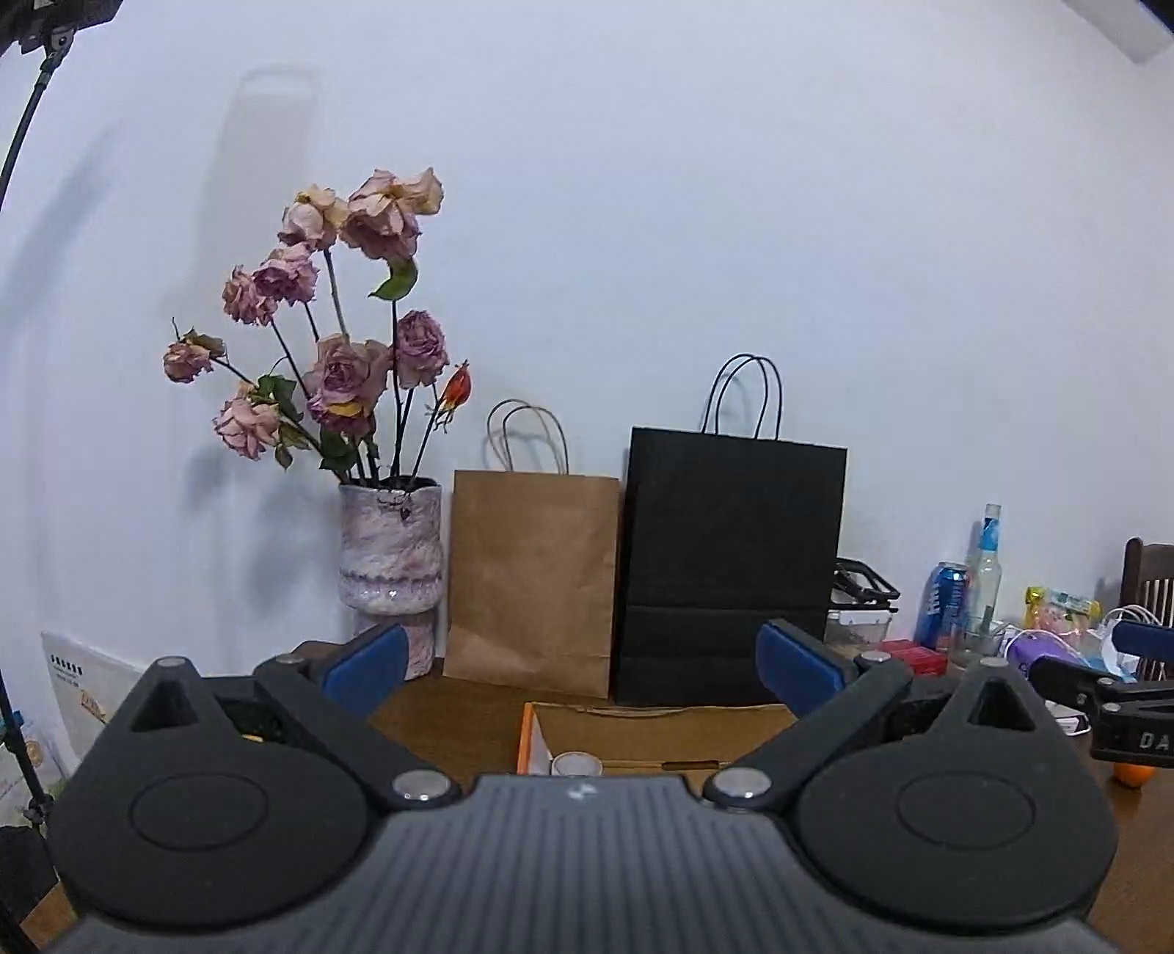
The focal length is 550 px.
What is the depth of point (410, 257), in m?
0.411
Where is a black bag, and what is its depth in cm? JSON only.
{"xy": [731, 525], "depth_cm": 60.6}
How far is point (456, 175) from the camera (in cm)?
65.3
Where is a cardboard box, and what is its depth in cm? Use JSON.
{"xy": [690, 743], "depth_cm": 48.8}
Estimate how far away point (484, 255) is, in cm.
66.8
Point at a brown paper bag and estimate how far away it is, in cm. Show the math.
Location: (532, 571)
Edge pixels: (524, 687), (542, 409)
Size in the image = √((542 - 524)² + (687 - 409)²) = 279 px
Actual size ≈ 35.0 cm
Depth = focal length × actual size / size in the image = 550 × 35.0 / 279 = 69.0 cm
